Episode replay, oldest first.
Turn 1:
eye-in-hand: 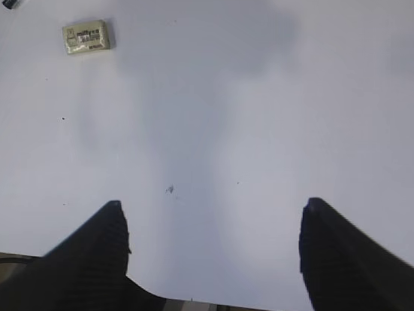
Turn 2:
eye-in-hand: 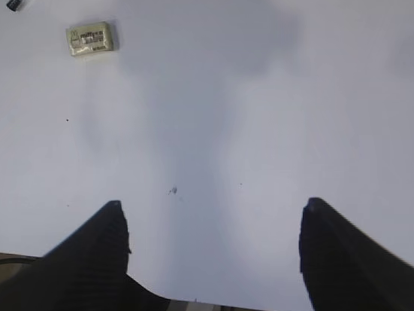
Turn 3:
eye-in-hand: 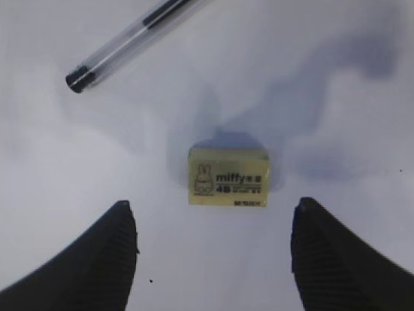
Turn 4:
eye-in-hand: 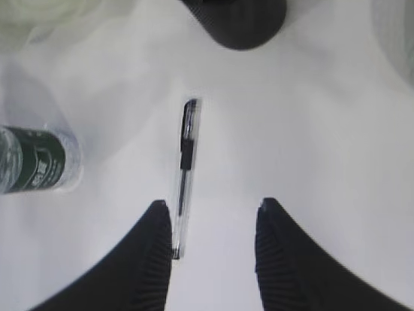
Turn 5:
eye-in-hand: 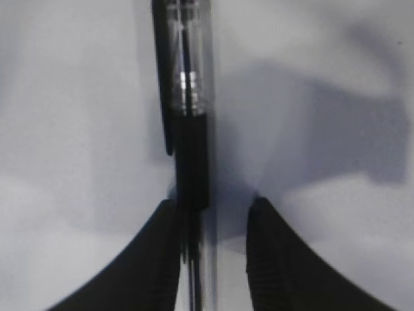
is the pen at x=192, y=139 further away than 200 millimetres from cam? no
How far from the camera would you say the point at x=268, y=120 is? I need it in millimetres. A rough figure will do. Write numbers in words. one hundred nine millimetres
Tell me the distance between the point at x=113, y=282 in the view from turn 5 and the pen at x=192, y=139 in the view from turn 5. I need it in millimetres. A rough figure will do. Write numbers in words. forty-five millimetres
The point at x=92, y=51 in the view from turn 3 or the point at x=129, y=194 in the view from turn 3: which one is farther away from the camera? the point at x=129, y=194 in the view from turn 3
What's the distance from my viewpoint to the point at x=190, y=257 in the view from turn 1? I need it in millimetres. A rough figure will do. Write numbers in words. three hundred twenty-seven millimetres
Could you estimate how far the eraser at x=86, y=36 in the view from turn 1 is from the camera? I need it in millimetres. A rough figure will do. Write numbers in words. two hundred eighty-four millimetres
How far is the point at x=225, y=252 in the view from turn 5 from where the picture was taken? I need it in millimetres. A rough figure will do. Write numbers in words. one hundred twenty-five millimetres
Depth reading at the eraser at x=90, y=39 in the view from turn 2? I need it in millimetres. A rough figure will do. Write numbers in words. two hundred eighty-six millimetres
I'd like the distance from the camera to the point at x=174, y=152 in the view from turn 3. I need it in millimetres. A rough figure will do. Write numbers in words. one hundred fifty-five millimetres
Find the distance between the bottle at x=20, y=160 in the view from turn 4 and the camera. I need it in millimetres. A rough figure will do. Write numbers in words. three hundred three millimetres
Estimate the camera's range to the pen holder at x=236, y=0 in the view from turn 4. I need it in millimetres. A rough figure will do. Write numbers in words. two hundred thirty-eight millimetres
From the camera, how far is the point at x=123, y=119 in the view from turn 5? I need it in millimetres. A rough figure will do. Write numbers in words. one hundred thirteen millimetres
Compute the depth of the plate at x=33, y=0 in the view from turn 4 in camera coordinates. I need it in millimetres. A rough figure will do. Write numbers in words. four hundred seven millimetres
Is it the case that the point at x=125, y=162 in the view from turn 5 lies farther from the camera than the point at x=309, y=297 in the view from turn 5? yes
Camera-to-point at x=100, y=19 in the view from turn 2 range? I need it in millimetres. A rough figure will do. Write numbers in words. two hundred ninety-three millimetres
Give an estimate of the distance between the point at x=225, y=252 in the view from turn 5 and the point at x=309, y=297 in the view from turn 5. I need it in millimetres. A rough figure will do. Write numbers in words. fifty-eight millimetres
